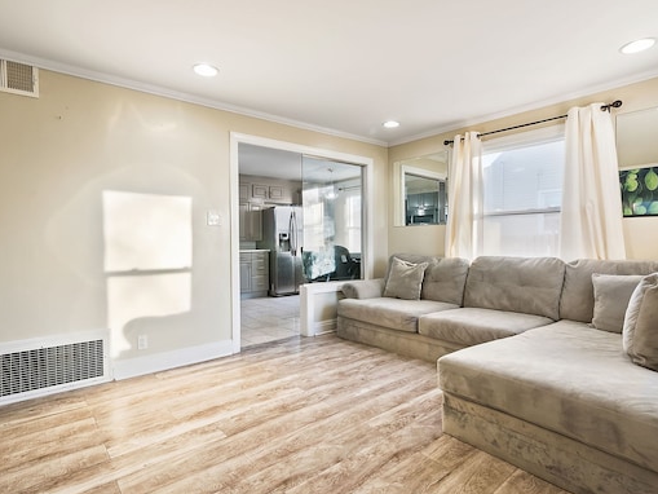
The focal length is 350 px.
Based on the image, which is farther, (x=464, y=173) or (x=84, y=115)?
(x=464, y=173)

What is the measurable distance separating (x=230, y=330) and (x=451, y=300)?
2270 millimetres

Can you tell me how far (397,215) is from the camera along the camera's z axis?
4.84 metres

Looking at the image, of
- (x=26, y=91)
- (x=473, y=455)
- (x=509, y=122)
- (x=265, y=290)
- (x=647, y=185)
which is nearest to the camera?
(x=473, y=455)

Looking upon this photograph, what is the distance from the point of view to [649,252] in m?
2.86

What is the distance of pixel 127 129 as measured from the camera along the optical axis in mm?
2841

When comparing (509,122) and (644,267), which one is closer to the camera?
(644,267)

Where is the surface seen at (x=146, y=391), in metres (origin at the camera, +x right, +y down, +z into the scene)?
(-1.36, 1.07, 2.59)

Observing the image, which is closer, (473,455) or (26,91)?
(473,455)

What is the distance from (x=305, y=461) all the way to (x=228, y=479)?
0.38m

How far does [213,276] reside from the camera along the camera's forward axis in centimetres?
334

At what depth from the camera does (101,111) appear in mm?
2724

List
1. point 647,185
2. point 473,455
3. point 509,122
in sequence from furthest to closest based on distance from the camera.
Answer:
point 509,122, point 647,185, point 473,455

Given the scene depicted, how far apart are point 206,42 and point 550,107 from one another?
3124 millimetres

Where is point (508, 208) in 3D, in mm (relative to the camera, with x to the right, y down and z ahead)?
(1879, -403, 3747)

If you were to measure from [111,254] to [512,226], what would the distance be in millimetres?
3779

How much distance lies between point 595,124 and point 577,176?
1.44 ft

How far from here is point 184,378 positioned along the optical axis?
2830 millimetres

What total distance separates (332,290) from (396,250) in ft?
3.73

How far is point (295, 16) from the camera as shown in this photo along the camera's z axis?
6.68ft

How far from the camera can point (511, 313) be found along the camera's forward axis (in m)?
3.18

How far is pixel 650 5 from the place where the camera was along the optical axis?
2.00 m

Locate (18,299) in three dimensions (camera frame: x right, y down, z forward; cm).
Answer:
(-219, 37, 241)
